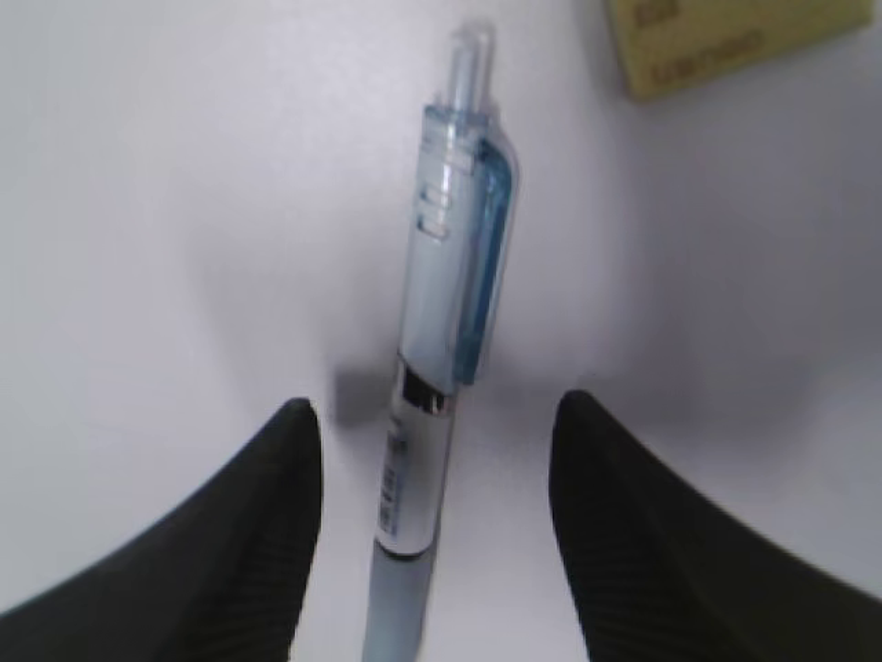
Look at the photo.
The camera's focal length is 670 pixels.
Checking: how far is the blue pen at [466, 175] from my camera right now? Approximately 10.3 cm.
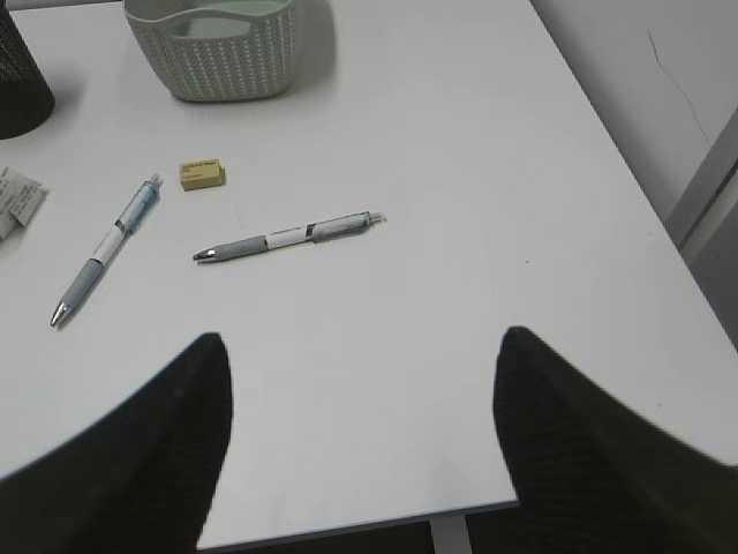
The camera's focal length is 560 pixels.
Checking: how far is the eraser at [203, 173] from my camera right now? Approximately 46.2 cm.
